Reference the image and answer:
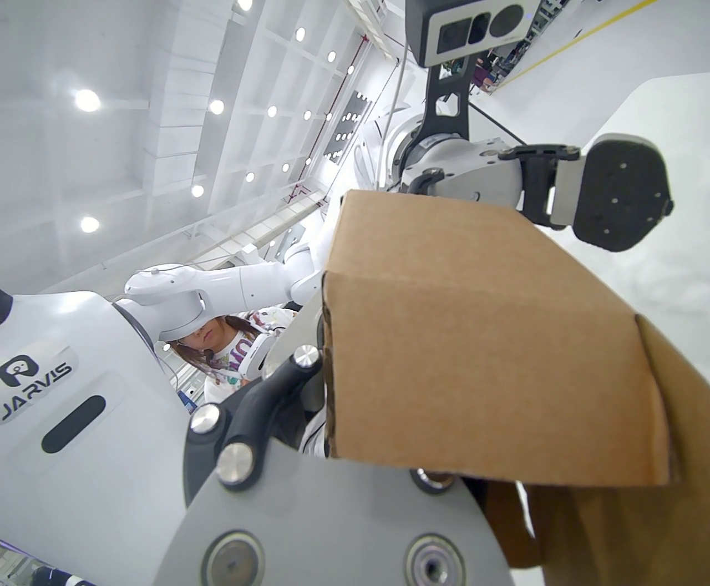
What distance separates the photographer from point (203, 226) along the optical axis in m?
5.104

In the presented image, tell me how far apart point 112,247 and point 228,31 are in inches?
145.32

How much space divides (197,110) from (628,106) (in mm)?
5048

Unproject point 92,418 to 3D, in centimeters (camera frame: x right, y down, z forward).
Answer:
(-29.1, 16.2, 26.9)

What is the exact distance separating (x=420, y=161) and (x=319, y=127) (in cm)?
667.3

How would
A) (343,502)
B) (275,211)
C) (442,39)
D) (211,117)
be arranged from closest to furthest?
(343,502)
(442,39)
(211,117)
(275,211)

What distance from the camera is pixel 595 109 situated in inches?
47.54

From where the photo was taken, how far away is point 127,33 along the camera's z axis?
264.0 centimetres

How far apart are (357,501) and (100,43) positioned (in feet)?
14.346

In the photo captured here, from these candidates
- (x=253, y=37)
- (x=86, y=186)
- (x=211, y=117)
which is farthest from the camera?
(x=211, y=117)

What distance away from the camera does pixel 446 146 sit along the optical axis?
0.195m

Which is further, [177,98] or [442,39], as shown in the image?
[177,98]

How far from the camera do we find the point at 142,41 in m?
2.832

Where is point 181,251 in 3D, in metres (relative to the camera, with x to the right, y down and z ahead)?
(-3.229, -0.436, 4.908)

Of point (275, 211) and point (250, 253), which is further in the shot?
point (275, 211)

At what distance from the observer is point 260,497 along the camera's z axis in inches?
2.11

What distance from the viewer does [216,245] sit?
534.0 centimetres

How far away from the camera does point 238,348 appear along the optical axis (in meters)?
0.851

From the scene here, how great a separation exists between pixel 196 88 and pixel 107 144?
144.1 cm

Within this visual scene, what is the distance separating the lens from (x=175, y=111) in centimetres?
364.7

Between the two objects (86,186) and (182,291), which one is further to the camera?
(86,186)

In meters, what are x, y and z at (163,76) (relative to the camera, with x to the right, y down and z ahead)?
(-2.449, -2.558, 3.243)

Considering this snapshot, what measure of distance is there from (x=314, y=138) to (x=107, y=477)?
6754 mm
